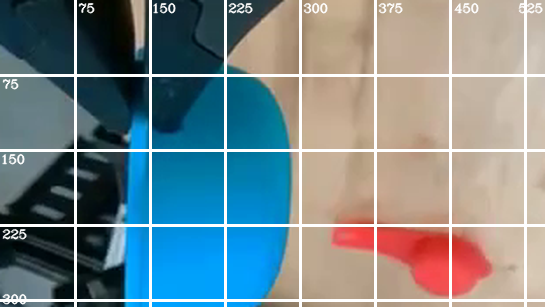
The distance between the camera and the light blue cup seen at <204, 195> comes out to 10.9 centimeters.
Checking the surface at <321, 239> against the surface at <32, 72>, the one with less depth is the surface at <321, 239>.
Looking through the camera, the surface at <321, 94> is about 46.6 centimeters away.
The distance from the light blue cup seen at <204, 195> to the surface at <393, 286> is 50.2 centimeters.
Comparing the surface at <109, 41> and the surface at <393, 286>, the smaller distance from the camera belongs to the surface at <109, 41>.
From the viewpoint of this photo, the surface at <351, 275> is 58.9 centimeters away.
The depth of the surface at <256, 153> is 11.5 centimeters.
